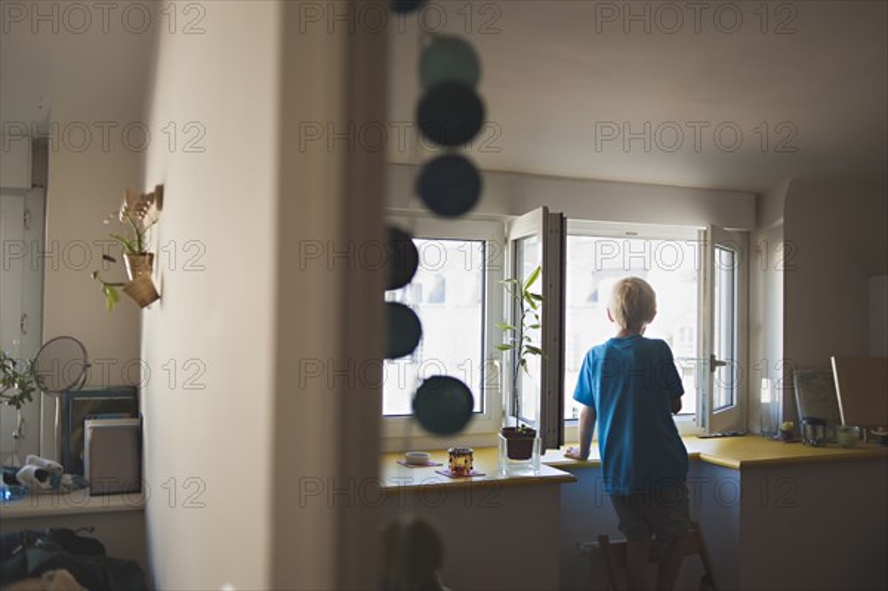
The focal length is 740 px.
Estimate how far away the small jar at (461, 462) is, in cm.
146.8
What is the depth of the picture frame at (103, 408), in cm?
211.1
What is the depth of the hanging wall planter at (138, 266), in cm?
183.7
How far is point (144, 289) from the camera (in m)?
1.747
